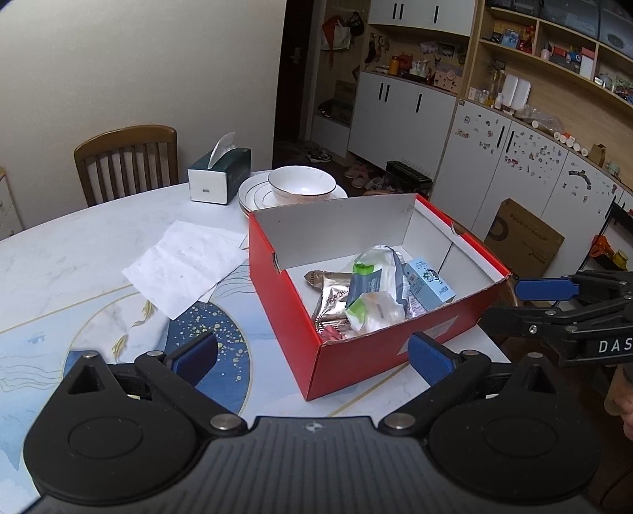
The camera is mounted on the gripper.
Is the gap between the camera and the silver sachet seen at <330, 296> smaller than 0.6 m?
A. Yes
B. No
A
The light blue carton seen at <429, 283> and the tissue box seen at <217, 173>: which one is nearer to the camera?
A. the light blue carton
B. the tissue box
A
camera distance: the white paper sheet seen at <186, 261> less than the red cardboard box seen at <284, 300>?
A. Yes
B. No
B
depth from camera for the spot at pixel <392, 126>
A. 4.30 m
B. 2.12 m
B
The spot at pixel <297, 97> and the spot at pixel <204, 52>: which one is nearer to the camera?
A. the spot at pixel <204, 52>
B. the spot at pixel <297, 97>
A
What is the distance between the camera and the spot at pixel <130, 123>?
A. 0.23 m
B. 0.93 m
C. 0.46 m
B
